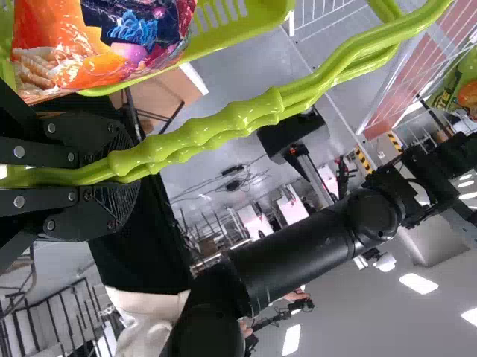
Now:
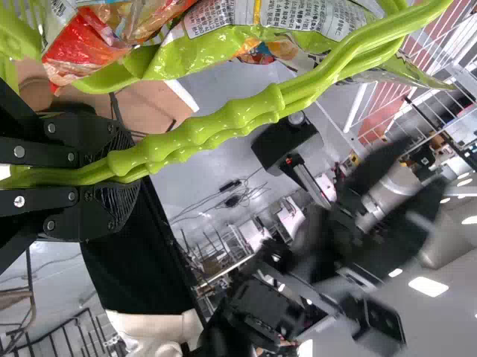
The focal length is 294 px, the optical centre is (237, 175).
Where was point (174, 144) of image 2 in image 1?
moved
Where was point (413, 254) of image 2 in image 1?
moved
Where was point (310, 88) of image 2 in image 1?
moved
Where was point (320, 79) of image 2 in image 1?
moved
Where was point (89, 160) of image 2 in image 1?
on the gripper
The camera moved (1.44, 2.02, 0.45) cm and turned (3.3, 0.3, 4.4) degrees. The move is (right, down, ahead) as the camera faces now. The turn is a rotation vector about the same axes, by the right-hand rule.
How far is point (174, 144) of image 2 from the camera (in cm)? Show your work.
Match in image 1: it moved, so can't triangulate
Depth by eye ≈ 15.0 cm
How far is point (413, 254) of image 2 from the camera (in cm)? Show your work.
Match in image 1: it moved, so can't triangulate
Depth by eye ≈ 21.7 cm
